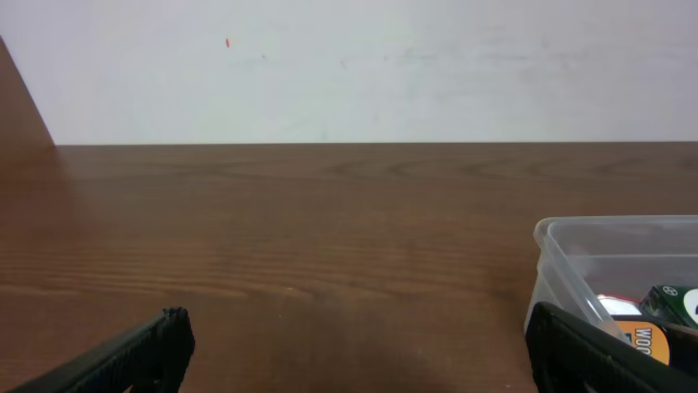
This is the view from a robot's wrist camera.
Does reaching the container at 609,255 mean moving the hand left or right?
right

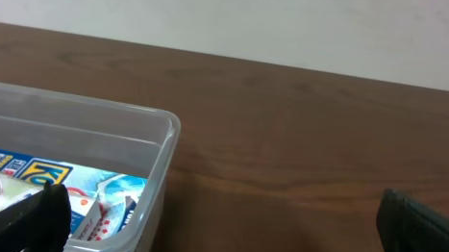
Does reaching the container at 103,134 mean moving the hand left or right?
left

